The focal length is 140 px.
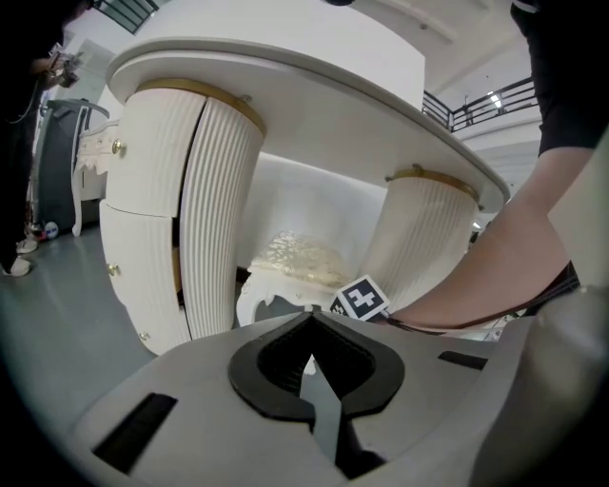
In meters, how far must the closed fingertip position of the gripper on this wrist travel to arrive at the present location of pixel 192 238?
0.293

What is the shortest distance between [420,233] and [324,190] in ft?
1.473

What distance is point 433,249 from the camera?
9.13 inches

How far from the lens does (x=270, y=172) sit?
0.579 m

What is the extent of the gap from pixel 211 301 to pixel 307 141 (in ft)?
1.648

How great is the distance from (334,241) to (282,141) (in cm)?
48.1

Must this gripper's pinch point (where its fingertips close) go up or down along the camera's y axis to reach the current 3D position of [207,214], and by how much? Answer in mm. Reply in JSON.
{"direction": "up", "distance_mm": 116}

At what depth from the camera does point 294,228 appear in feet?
2.216

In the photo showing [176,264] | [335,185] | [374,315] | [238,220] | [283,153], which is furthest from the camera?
[335,185]

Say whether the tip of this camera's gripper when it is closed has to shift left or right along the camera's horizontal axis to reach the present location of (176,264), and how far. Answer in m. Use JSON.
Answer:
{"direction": "left", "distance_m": 0.290}

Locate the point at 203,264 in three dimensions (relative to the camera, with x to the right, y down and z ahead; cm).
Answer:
(-24.3, 4.8, 28.9)

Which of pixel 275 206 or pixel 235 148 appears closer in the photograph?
pixel 235 148

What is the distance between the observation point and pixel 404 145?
0.655 feet

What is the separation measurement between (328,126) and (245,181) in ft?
0.750

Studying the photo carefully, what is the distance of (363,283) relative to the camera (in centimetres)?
22.7

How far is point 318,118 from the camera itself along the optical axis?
0.217 m

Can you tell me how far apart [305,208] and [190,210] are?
0.475 m

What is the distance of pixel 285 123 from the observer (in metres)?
0.260

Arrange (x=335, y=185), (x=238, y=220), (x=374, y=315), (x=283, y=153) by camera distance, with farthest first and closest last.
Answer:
(x=335, y=185)
(x=283, y=153)
(x=238, y=220)
(x=374, y=315)

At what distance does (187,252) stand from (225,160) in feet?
0.677

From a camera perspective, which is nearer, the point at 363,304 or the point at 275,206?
the point at 363,304

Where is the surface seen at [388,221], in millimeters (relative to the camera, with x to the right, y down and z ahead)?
(193, -56, 319)

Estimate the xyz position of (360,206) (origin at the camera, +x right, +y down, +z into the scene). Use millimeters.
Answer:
(239, -173, 634)

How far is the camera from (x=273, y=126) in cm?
28.7

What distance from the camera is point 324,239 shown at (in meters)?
0.691

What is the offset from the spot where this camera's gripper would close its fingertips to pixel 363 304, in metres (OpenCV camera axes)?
(0.077, 0.041, 0.097)

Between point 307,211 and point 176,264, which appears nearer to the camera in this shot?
point 176,264
